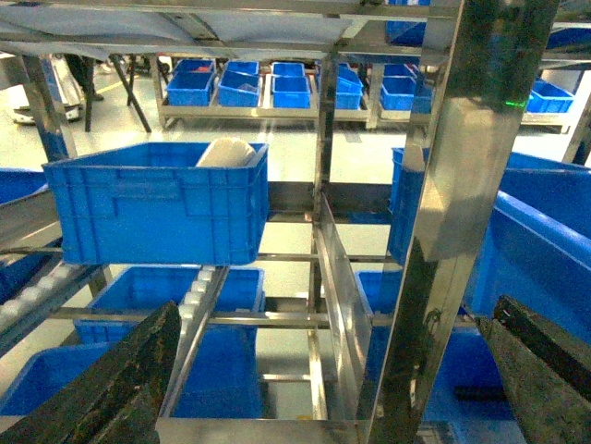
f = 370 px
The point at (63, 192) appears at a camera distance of 56.3 cm.
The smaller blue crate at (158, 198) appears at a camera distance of 56.9 cm.
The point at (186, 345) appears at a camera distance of 44.4 cm.
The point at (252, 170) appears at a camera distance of 57.7 cm.
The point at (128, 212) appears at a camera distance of 57.8 cm.
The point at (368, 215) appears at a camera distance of 96.9 cm.
